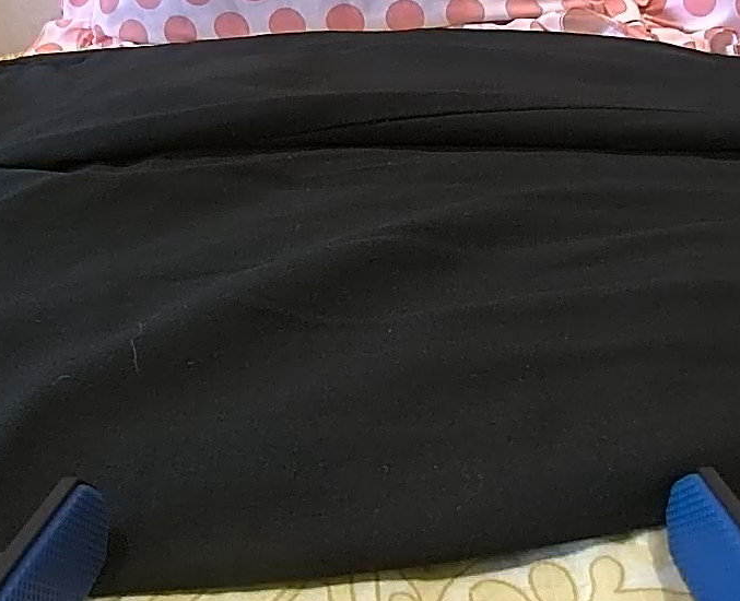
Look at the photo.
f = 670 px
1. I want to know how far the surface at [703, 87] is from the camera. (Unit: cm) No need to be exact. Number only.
30
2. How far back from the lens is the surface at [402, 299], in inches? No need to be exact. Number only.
6
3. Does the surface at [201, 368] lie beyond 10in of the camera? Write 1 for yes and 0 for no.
0
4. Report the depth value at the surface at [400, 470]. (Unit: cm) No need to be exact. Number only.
12
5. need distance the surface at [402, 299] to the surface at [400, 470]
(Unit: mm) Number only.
55
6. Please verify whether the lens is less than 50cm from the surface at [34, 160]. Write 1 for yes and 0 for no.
1
